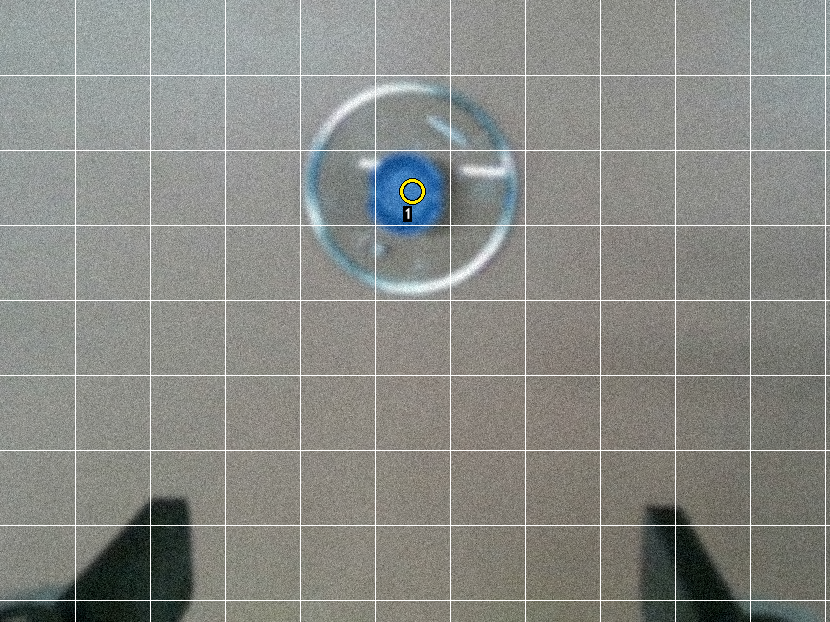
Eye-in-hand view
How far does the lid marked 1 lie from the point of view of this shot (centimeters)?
Around 57.8 centimeters.

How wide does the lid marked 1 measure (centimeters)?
Around 17.2 centimeters.

